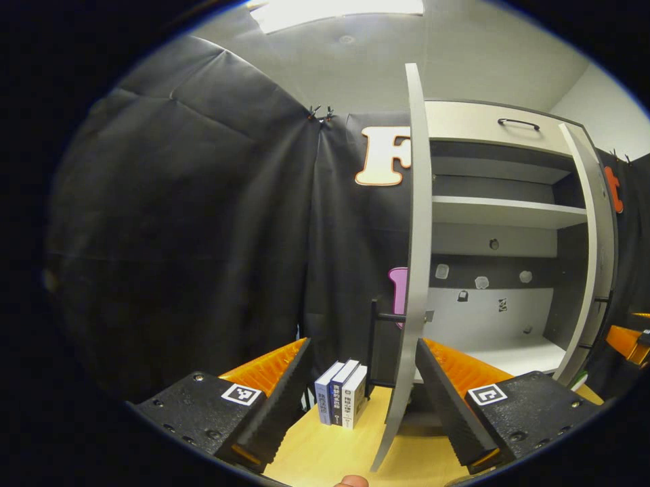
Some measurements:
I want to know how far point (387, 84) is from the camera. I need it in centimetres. 134.3
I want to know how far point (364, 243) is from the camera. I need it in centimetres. 73.7
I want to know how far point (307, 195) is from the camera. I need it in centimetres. 75.6
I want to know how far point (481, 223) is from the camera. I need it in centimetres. 51.9
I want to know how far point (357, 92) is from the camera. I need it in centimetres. 150.0
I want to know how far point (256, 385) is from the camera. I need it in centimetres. 8.4
